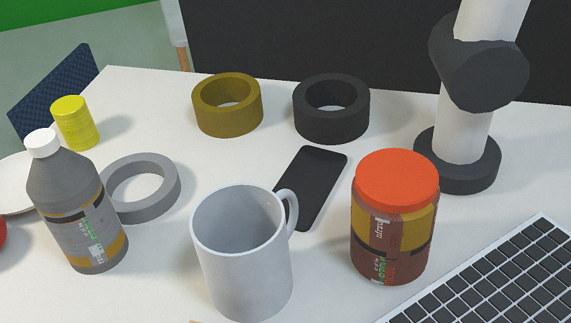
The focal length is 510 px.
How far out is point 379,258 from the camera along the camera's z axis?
508mm

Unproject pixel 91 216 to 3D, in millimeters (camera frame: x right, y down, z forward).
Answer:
(-203, 58, 532)

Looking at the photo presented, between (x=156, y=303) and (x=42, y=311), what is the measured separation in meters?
0.125

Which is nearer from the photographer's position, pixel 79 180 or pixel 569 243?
pixel 79 180

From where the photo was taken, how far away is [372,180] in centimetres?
47.8

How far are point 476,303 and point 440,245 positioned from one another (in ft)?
0.291

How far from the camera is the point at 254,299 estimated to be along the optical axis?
494mm

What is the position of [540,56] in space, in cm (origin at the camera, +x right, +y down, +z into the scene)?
(52.3, -21.5, 104.0)

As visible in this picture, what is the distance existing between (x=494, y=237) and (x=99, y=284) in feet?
1.480

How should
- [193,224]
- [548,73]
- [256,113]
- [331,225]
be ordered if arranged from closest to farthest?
[193,224] → [331,225] → [256,113] → [548,73]

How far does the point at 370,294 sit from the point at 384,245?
73 millimetres

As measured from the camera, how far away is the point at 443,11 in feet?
3.376

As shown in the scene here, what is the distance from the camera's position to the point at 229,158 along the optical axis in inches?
28.02

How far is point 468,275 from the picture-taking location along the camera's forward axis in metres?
0.525

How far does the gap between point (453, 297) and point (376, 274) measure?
0.258 feet

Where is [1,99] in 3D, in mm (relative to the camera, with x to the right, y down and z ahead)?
(-1368, -300, 2438)

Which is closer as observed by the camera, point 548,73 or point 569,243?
point 569,243

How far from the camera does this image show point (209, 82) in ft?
2.527

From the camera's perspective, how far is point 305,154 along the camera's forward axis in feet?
2.276

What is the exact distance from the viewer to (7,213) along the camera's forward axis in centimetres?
62.9

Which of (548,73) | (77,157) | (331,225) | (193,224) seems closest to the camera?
(193,224)

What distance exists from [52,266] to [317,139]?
14.69 inches

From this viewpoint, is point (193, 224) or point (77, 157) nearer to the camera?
point (193, 224)
